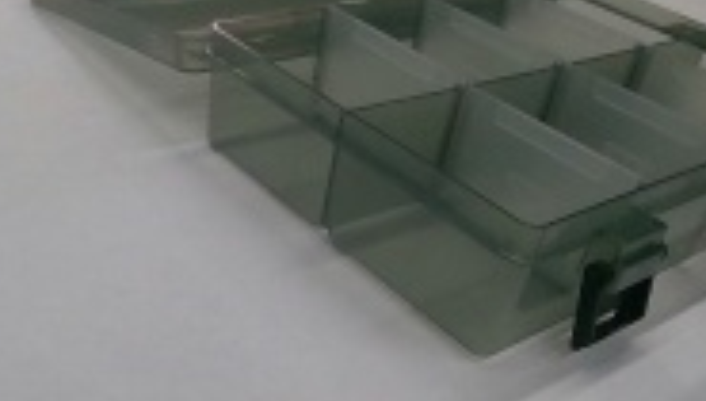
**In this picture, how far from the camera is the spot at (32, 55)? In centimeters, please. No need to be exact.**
32 centimeters

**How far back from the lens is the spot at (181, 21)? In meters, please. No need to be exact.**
0.36 meters

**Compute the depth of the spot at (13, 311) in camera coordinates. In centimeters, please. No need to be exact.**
19 centimeters

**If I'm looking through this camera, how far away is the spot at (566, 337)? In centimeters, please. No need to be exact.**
23 centimeters

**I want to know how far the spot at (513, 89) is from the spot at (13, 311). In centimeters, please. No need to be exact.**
17 centimeters

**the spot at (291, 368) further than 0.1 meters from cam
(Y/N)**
Y

